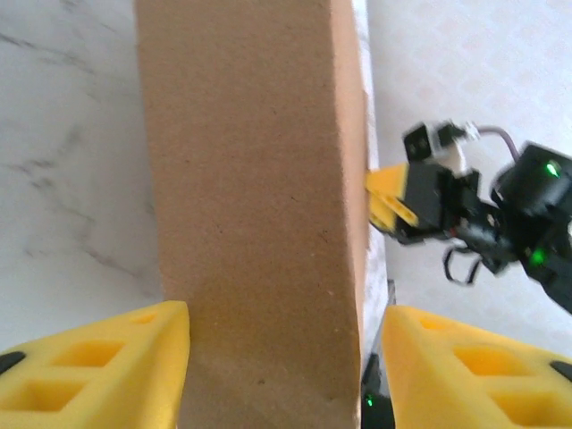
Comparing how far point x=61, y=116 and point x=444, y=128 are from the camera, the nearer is point x=61, y=116.
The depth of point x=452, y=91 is fifty-eight centimetres.
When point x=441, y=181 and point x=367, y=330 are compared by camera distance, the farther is point x=367, y=330.
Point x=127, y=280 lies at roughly sixteen centimetres from the camera.
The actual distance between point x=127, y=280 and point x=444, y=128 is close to thirty-four centimetres.
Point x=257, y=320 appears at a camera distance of nine centimetres.
